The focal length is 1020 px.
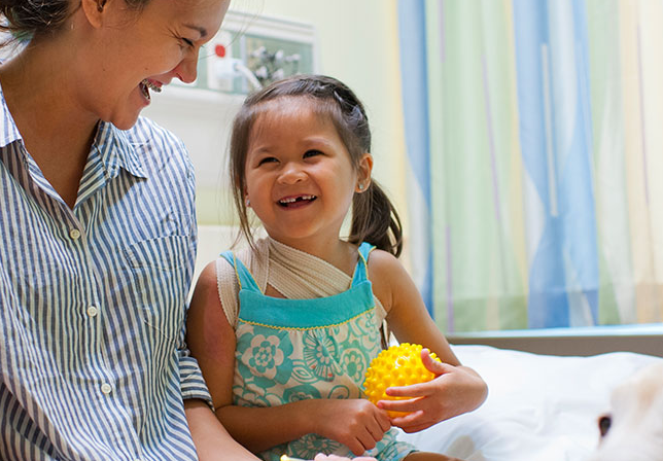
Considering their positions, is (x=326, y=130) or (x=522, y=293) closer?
(x=326, y=130)

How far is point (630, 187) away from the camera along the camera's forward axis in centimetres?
239

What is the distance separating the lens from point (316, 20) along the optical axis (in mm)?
2860

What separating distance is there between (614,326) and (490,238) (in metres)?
0.39

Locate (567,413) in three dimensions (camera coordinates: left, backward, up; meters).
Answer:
(-0.36, -1.65, -0.28)

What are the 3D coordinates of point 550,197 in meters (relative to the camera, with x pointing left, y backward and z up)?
(-0.52, -2.53, 0.08)

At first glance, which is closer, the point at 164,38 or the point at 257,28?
the point at 164,38

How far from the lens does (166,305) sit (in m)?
1.27

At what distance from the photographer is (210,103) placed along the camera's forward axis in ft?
8.03

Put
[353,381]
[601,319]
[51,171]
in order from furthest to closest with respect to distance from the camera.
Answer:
[601,319] > [353,381] > [51,171]

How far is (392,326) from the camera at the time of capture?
1625mm

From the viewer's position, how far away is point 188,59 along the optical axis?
1.31 m

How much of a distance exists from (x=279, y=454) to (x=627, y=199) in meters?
1.29

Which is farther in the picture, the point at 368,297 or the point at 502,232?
the point at 502,232

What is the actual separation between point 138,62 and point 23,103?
15cm

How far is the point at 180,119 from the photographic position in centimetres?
241

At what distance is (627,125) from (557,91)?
19 centimetres

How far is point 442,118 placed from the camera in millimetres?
2730

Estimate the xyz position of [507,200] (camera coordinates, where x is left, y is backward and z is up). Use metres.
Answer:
(-0.43, -2.60, 0.08)

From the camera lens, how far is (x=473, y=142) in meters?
2.65

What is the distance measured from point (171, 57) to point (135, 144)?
0.17m

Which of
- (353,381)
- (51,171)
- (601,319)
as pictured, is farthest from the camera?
(601,319)

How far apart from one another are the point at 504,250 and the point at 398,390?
1.37 m
